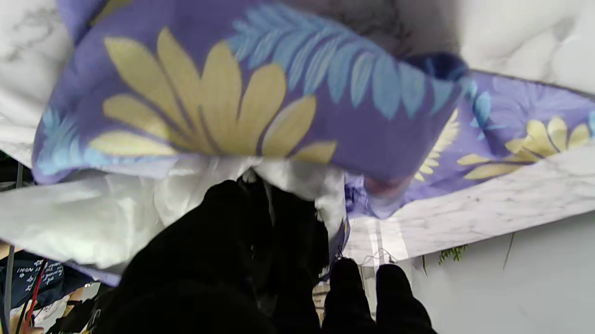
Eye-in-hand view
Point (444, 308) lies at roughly 0.659 metres from the camera.
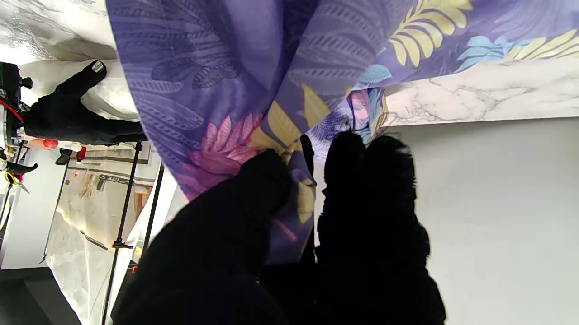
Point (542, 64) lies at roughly 0.242 metres from the camera.
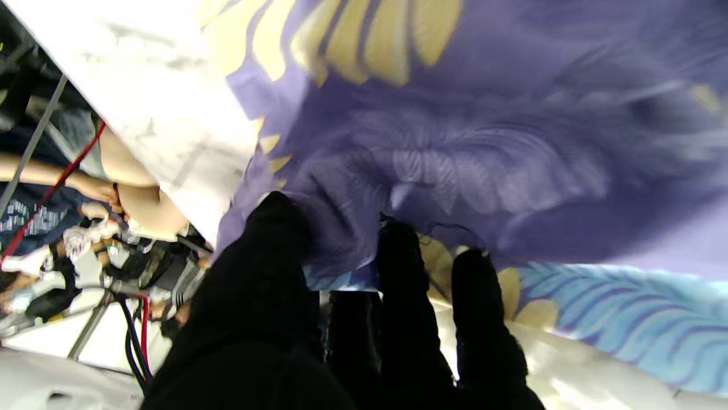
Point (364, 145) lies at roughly 0.107 metres from the camera.
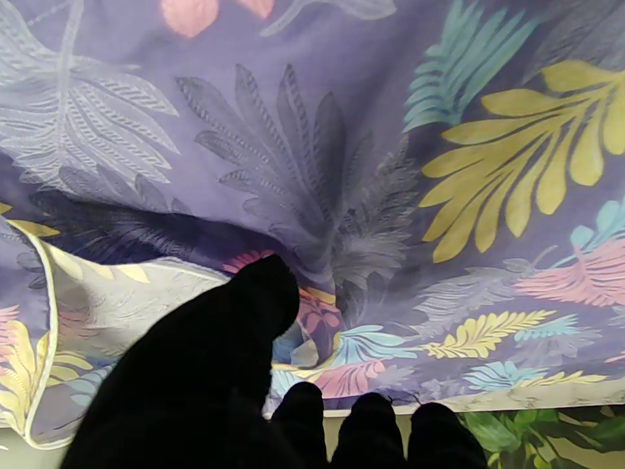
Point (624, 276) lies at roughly 0.222 metres from the camera.
